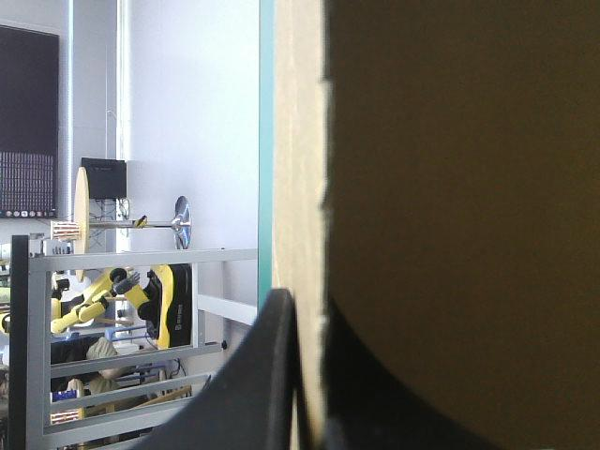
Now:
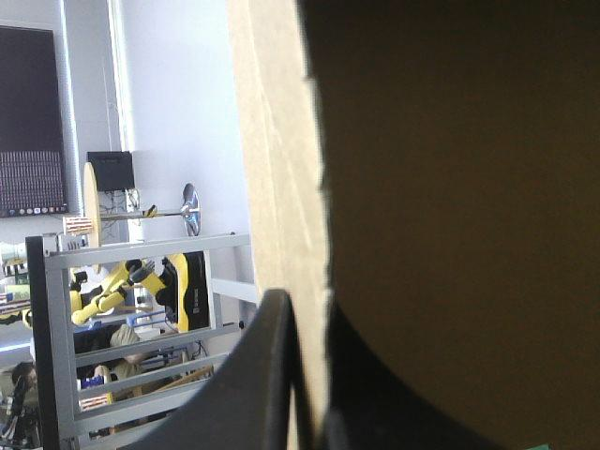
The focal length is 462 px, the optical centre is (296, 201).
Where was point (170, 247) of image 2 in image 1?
[157, 256]
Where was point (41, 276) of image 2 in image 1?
[24, 278]
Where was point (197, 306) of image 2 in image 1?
[179, 322]
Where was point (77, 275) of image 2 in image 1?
[59, 282]
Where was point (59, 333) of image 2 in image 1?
[36, 338]
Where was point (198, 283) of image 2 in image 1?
[182, 299]
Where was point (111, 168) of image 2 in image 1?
[104, 176]
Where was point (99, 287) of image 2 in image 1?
[81, 296]
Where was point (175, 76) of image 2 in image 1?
[178, 89]
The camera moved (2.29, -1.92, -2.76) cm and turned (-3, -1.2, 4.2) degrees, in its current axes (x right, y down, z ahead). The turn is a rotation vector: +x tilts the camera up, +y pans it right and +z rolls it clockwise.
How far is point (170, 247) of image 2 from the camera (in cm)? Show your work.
Same point in image 1: (157, 256)
Lens distortion: small
Without the rotation = (157, 256) rotated by (3, 1.2, -4.2) degrees = (172, 241)
Parallax in y = 241 - 247 = -6 px, too small to triangulate
Estimated depth ≈ 195.4 cm
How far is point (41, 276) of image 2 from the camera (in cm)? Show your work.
Same point in image 1: (24, 278)
Lens distortion: small
Without the rotation = (24, 278) rotated by (3, 1.2, -4.2) degrees = (44, 271)
Parallax in y = 271 - 276 = -5 px, too small to triangulate
Estimated depth ≈ 159.8 cm
